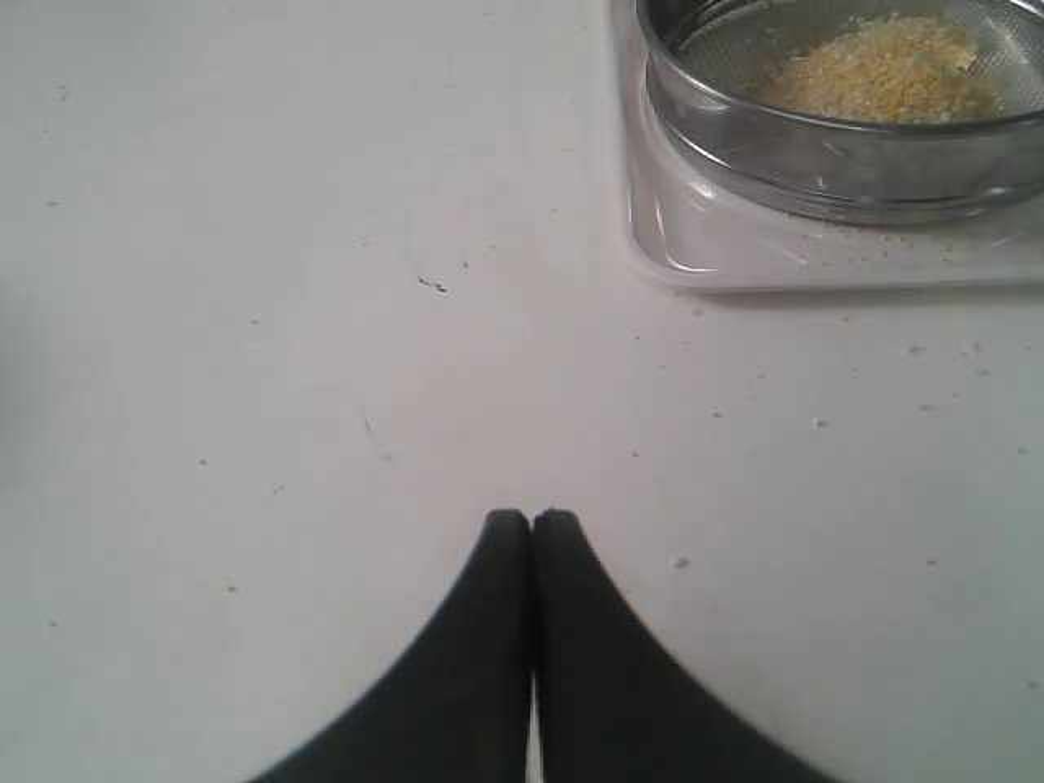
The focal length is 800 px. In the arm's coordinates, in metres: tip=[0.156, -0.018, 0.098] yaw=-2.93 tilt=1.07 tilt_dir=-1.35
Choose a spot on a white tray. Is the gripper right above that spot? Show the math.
White tray: pixel (708, 240)
Going straight down, the gripper lands at: (531, 762)
Offset right in the image: about 0.072 m
Offset up in the image: about 0.191 m
Image right, in the arm's axes = (cos(yaw), sin(yaw)) = (cos(-2.93), sin(-2.93)) = (-0.978, -0.210)
Image up, in the arm's axes = (-sin(yaw), cos(yaw)) = (0.210, -0.978)
Move = offset right * image right + offset up * image up = 0.072 * (-0.978, -0.210) + 0.191 * (0.210, -0.978) = (-0.030, -0.202) m
Goal = tip + move = (0.156, -0.018) + (-0.030, -0.202) = (0.126, -0.220) m
Distance to move = sqrt((-0.030)^2 + (-0.202)^2) = 0.204 m
Lined up (within 0.02 m)? 0.204 >= 0.02, so no
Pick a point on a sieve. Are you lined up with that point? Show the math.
Sieve: pixel (818, 167)
Going straight down, the gripper lands at: (531, 762)
Offset right in the image: about 0.107 m
Offset up in the image: about 0.195 m
Image right, in the arm's axes = (cos(yaw), sin(yaw)) = (cos(-2.93), sin(-2.93)) = (-0.978, -0.210)
Image up, in the arm's axes = (-sin(yaw), cos(yaw)) = (0.210, -0.978)
Move = offset right * image right + offset up * image up = 0.107 * (-0.978, -0.210) + 0.195 * (0.210, -0.978) = (-0.064, -0.213) m
Goal = tip + move = (0.156, -0.018) + (-0.064, -0.213) = (0.092, -0.231) m
Distance to move = sqrt((-0.064)^2 + (-0.213)^2) = 0.222 m
Lined up (within 0.02 m)? 0.222 >= 0.02, so no
